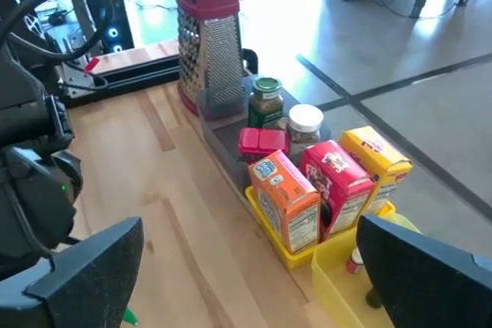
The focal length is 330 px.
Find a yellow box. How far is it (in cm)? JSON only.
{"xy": [385, 164], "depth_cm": 33.8}
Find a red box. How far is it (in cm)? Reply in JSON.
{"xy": [343, 184], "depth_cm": 32.7}
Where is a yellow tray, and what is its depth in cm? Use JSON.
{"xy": [294, 260], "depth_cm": 35.9}
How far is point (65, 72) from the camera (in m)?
0.63
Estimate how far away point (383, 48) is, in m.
2.51
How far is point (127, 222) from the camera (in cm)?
9.8
